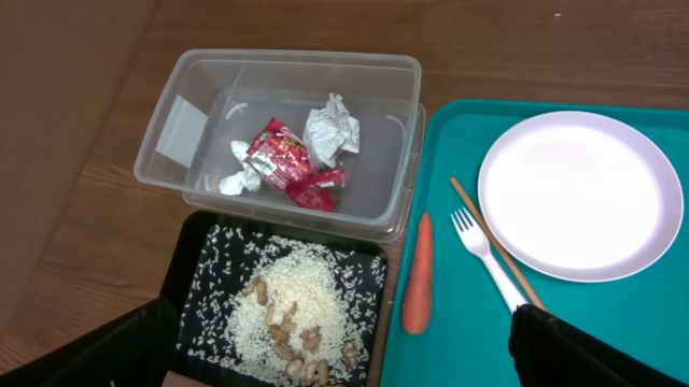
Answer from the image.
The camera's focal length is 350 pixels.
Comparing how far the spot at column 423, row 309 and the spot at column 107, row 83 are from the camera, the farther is the spot at column 107, row 83.
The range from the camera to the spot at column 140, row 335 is 7.9 centimetres.
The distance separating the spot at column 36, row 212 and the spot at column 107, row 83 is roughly 23.9 centimetres.
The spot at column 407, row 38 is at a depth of 49.6 centimetres.
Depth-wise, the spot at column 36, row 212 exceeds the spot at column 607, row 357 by 47.0 centimetres.
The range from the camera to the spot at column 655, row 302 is 33.0 centimetres.
